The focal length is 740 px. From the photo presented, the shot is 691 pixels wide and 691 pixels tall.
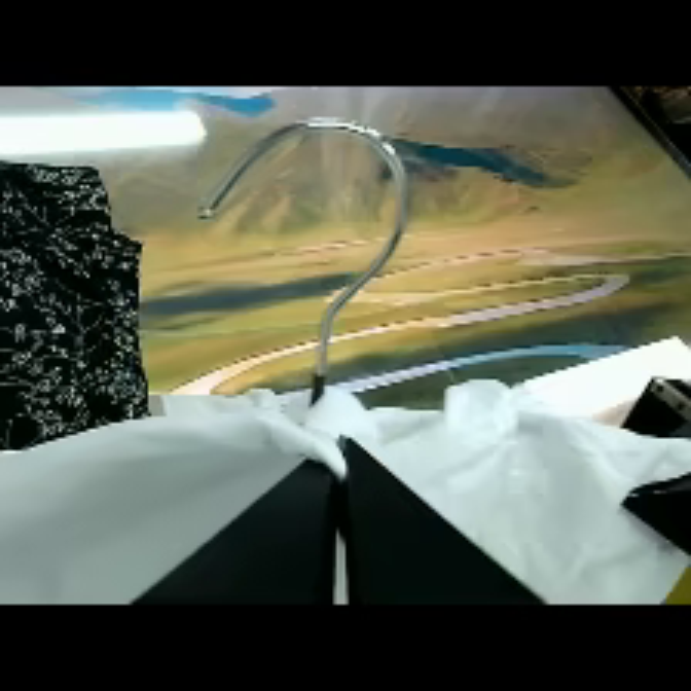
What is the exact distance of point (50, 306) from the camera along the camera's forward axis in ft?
1.896

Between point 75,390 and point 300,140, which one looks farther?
point 300,140

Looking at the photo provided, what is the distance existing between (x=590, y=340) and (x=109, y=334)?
492 mm

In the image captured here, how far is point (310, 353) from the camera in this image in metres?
0.675

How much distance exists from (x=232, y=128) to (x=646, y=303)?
1.663 ft

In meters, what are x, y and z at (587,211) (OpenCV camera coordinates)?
(0.326, -0.180, 0.910)

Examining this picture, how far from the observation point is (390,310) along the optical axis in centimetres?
73.2

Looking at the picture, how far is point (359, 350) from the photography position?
0.693m

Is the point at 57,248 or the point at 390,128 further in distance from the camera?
the point at 390,128

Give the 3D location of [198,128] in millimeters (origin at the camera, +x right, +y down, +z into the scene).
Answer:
(-134, -251, 808)

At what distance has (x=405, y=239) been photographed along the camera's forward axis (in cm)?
79.6

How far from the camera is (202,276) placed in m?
0.692

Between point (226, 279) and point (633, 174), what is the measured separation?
603 millimetres

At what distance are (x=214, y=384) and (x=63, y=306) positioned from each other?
0.136 m

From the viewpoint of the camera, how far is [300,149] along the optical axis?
82.9 cm

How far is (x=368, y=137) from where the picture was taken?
0.858 meters

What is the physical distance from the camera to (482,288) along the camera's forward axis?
2.573ft

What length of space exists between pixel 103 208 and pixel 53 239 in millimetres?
78

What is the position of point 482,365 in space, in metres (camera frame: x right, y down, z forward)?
(0.157, 0.008, 0.724)

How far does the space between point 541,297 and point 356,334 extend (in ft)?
0.758
